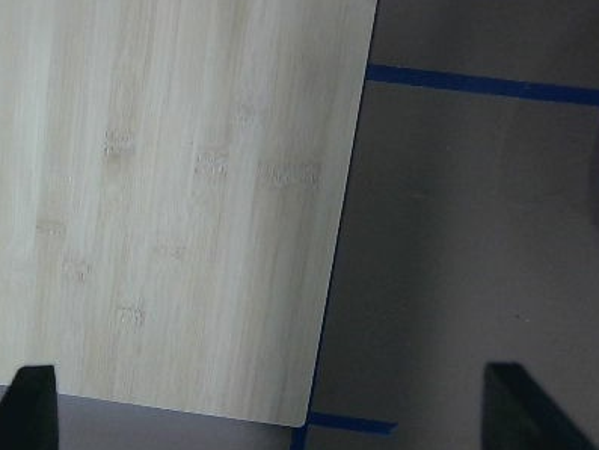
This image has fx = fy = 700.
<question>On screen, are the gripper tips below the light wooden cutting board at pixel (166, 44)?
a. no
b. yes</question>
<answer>b.</answer>
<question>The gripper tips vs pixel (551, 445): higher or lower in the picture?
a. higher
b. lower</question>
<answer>a.</answer>
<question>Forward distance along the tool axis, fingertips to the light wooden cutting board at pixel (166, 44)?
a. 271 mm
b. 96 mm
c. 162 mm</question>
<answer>a.</answer>
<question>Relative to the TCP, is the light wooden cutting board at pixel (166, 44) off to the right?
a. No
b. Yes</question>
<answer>a.</answer>
